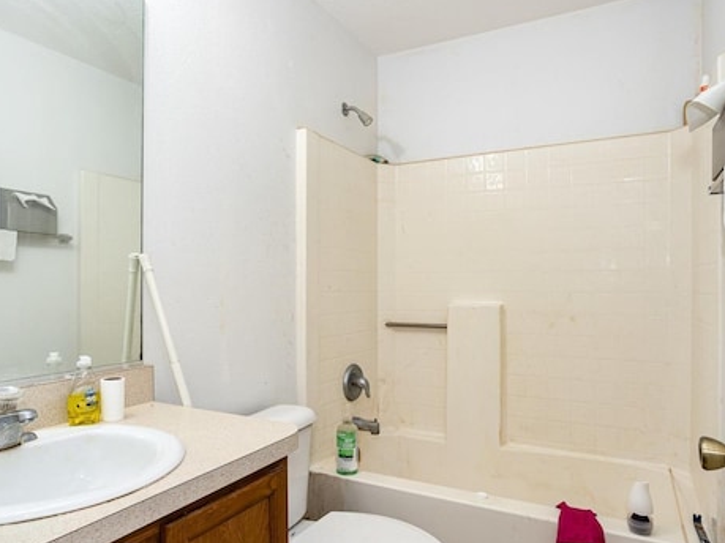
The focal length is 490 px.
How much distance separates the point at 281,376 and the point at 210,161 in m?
0.84

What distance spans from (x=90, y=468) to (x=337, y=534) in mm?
784

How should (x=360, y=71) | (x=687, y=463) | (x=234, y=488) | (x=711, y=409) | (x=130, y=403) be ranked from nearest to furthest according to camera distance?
(x=234, y=488)
(x=130, y=403)
(x=711, y=409)
(x=687, y=463)
(x=360, y=71)

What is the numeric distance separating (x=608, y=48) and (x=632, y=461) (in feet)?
5.95

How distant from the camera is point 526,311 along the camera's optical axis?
2.27m

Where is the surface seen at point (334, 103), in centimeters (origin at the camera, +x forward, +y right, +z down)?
(228, -13, -77)

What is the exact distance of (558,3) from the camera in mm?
2178

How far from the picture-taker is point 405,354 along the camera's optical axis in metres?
2.52

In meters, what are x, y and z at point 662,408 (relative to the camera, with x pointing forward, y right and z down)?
(2.00, 1.26, 0.58)

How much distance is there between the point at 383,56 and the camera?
267 centimetres

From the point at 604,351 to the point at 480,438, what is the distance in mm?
683

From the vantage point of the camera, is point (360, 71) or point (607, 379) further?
point (360, 71)

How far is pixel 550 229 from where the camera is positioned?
2.23 meters

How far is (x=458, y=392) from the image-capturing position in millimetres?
2316

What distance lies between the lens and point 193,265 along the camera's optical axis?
1534mm

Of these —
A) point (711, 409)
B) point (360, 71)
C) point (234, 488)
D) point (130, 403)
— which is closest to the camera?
point (234, 488)

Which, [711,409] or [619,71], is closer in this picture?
[711,409]

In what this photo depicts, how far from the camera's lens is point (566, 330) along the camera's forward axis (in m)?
2.19

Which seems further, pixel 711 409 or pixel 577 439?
pixel 577 439

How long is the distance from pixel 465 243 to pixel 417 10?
1.08 m

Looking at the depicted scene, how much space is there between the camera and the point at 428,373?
8.08 feet

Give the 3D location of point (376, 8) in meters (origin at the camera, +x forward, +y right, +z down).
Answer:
(2.21, 0.06, -1.16)

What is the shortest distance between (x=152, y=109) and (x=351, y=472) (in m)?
1.43
